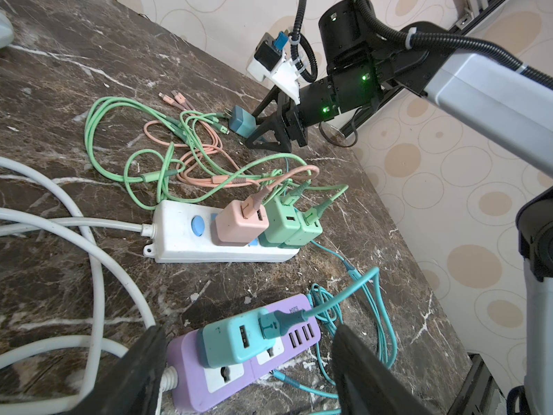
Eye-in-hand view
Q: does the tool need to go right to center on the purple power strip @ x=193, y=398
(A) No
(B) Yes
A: (A)
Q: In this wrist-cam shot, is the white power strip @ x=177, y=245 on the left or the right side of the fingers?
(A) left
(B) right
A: (A)
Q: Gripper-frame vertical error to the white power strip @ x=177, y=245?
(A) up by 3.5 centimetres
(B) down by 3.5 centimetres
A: (B)
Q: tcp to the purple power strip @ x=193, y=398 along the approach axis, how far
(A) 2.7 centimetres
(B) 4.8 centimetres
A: (A)
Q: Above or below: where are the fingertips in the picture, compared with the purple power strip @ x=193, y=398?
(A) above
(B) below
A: (A)
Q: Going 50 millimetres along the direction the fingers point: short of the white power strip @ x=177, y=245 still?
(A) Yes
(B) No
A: (A)
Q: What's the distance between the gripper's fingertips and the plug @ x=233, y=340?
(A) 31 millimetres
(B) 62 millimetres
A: (B)
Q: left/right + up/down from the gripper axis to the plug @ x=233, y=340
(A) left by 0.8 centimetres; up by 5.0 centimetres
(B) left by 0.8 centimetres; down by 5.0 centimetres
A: (B)
